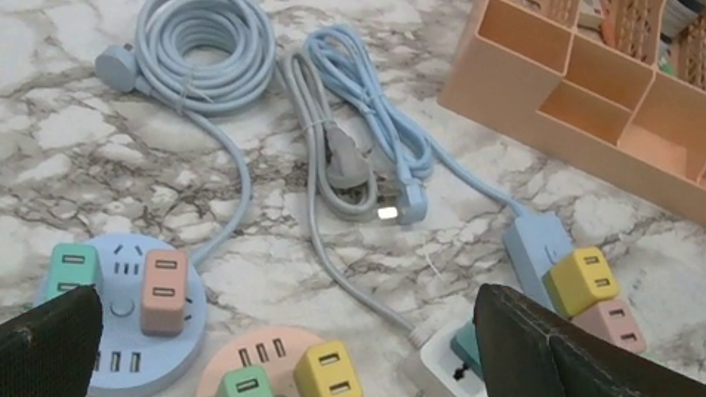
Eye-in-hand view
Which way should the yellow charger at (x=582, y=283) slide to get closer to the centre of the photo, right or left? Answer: left
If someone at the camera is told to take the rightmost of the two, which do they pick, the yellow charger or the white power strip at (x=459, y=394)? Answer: the yellow charger
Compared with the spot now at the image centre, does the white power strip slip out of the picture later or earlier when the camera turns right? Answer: later
